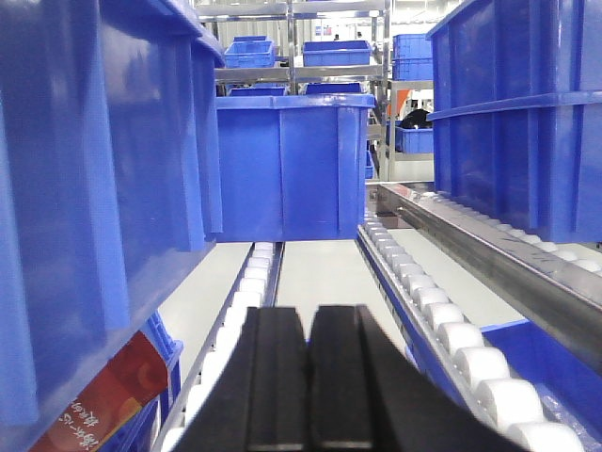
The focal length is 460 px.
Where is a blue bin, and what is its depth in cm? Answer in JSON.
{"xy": [293, 164], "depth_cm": 54.2}
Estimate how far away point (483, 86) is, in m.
0.711
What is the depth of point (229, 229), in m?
0.563
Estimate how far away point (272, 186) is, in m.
0.549
